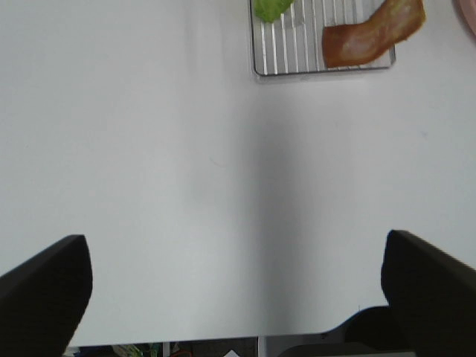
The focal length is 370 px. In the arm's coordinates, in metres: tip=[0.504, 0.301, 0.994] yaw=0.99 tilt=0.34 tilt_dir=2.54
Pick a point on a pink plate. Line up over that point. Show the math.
Pink plate: pixel (468, 13)
Going straight down, the gripper lands at: (229, 186)
Gap right in the picture ≈ 0.239 m
Gap up in the picture ≈ 0.182 m
Picture right, in the arm's axes = (cos(yaw), sin(yaw)) = (cos(0.99), sin(0.99)) = (0.549, 0.836)
Picture up, in the arm's axes = (-sin(yaw), cos(yaw)) = (-0.836, 0.549)
Move = gap right × picture right + gap up × picture up = 0.239 × (0.549, 0.836) + 0.182 × (-0.836, 0.549) = (-0.021, 0.300) m
Goal = tip + move = (0.504, 0.301) + (-0.021, 0.300) = (0.483, 0.601) m
Distance to move = √((-0.021)² + 0.300²) = 0.301 m
Already lined up (within 0.02 m)? 0.301 ≥ 0.02, so no
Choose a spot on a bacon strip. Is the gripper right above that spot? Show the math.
Bacon strip: pixel (349, 44)
Going straight down, the gripper lands at: (229, 186)
Gap right in the picture ≈ 0.122 m
Gap up in the picture ≈ 0.149 m
Picture right, in the arm's axes = (cos(yaw), sin(yaw)) = (cos(0.99), sin(0.99)) = (0.549, 0.836)
Picture up, in the arm's axes = (-sin(yaw), cos(yaw)) = (-0.836, 0.549)
Move = gap right × picture right + gap up × picture up = 0.122 × (0.549, 0.836) + 0.149 × (-0.836, 0.549) = (-0.058, 0.184) m
Goal = tip + move = (0.504, 0.301) + (-0.058, 0.184) = (0.446, 0.485) m
Distance to move = √((-0.058)² + 0.184²) = 0.193 m
Lined up (within 0.02 m)? 0.193 ≥ 0.02, so no
